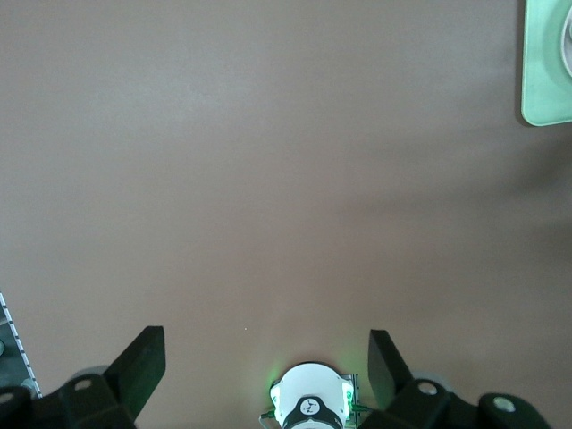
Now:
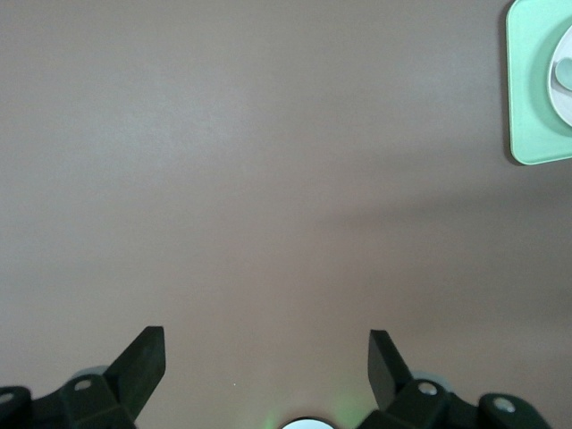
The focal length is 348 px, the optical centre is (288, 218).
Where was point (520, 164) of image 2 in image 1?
[530, 125]
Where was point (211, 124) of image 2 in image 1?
[230, 78]
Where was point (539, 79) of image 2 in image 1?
[554, 37]
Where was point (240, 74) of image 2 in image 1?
[260, 28]
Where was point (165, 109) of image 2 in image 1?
[187, 62]
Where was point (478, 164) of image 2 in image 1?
[488, 124]
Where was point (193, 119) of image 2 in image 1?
[213, 72]
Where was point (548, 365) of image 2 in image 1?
[542, 321]
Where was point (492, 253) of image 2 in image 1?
[497, 212]
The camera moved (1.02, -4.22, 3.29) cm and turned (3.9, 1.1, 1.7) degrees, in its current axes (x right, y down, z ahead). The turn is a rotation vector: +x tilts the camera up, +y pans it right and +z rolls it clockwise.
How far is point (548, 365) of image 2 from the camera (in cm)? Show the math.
Match in image 1: (542, 321)
Lens distortion: small
Corrected for the turn = (542, 321) rotated by (-3.9, -1.1, -1.7) degrees = (541, 338)
Parallax in y = 338 - 365 = -27 px
Pixels from centre = 338 - 218 = 120 px
Depth = (focal length * move down - pixels from centre * move ahead) / parallax = (348 * (-4.22) - 120 * 3.29) / (-27) = (-1468.56 - 394.8) / (-27) = -1863.36 / (-27) = 69.0 cm
